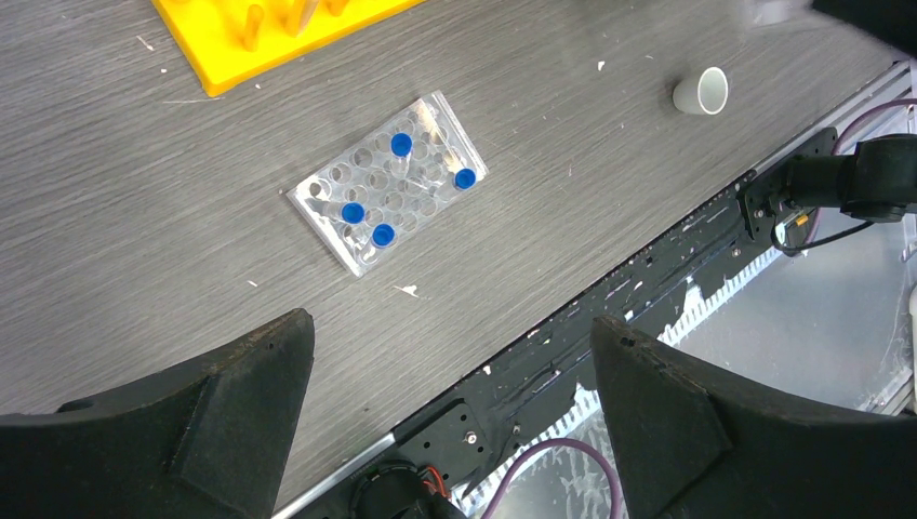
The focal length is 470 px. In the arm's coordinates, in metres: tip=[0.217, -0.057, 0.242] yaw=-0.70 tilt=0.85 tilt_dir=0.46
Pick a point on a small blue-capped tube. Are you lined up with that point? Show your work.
Small blue-capped tube: at (402, 145)
Going straight down, the gripper lands at: (332, 255)
Gap right in the picture ~ 0.033 m
Gap up in the picture ~ 0.074 m
Picture right, in the arm's axes = (cos(yaw), sin(yaw)) = (cos(-0.70), sin(-0.70)) = (0.765, -0.644)
Picture up, in the arm's axes = (-sin(yaw), cos(yaw)) = (0.644, 0.765)
Move = gap right * picture right + gap up * picture up = 0.033 * (0.765, -0.644) + 0.074 * (0.644, 0.765) = (0.073, 0.035) m
New position = tip + move = (0.217, -0.057) + (0.073, 0.035) = (0.290, -0.022) m
Length of the move = sqrt(0.073**2 + 0.035**2) = 0.081 m
Lined up (within 0.02 m)? 0.081 >= 0.02, so no
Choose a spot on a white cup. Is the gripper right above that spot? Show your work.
White cup: at (702, 92)
Going straight down, the gripper lands at: (332, 255)
Gap right in the picture ~ 0.363 m
Gap up in the picture ~ 0.150 m
Picture right, in the arm's axes = (cos(yaw), sin(yaw)) = (cos(-0.70), sin(-0.70)) = (0.765, -0.644)
Picture up, in the arm's axes = (-sin(yaw), cos(yaw)) = (0.644, 0.765)
Move = gap right * picture right + gap up * picture up = 0.363 * (0.765, -0.644) + 0.150 * (0.644, 0.765) = (0.374, -0.119) m
New position = tip + move = (0.217, -0.057) + (0.374, -0.119) = (0.591, -0.176) m
Length of the move = sqrt(0.374**2 + (-0.119)**2) = 0.392 m
Lined up (within 0.02 m)? 0.392 >= 0.02, so no
